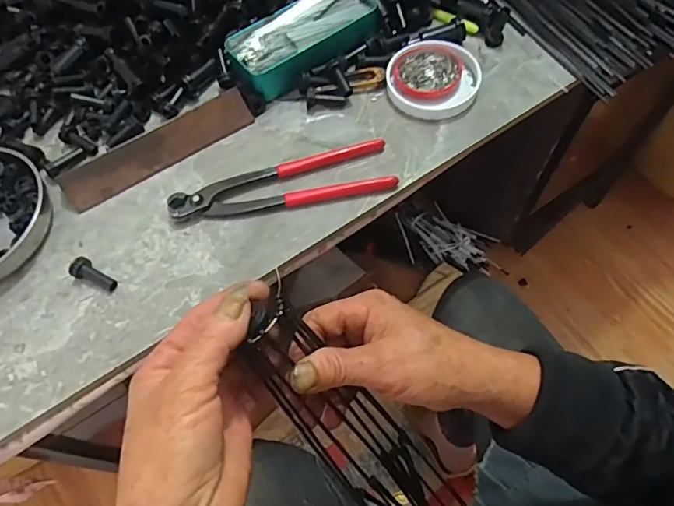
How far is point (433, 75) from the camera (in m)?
0.474
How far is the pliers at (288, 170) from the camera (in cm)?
43.7
